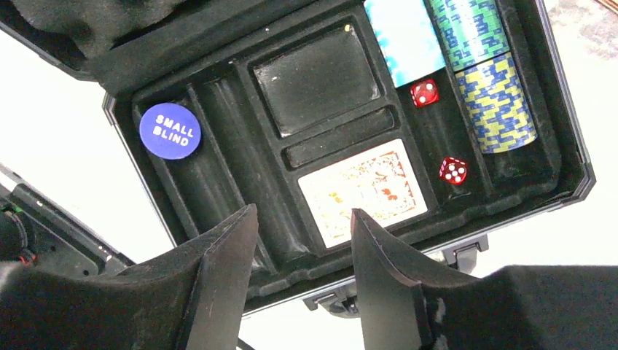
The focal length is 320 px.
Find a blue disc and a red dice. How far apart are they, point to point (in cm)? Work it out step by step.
Blue disc: at (170, 131), depth ≈ 26.4 cm
Red dice: at (453, 169), depth ≈ 25.5 cm
Gap in the image plane ≈ 23.5 cm
Depth gap = 26.4 - 25.5 = 0.9 cm
Distance = √(gap in the image plane² + depth gap²) = √(23.5² + 0.9²) = 23.5 cm
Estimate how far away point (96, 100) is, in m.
0.29
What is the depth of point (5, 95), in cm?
29.9
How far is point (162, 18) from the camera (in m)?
0.23
